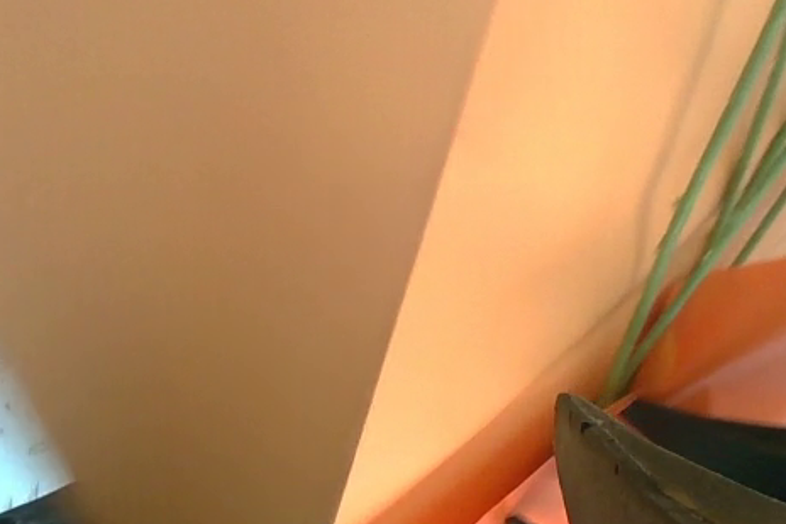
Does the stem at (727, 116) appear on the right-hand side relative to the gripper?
Yes
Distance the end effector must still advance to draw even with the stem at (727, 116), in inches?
6.0in
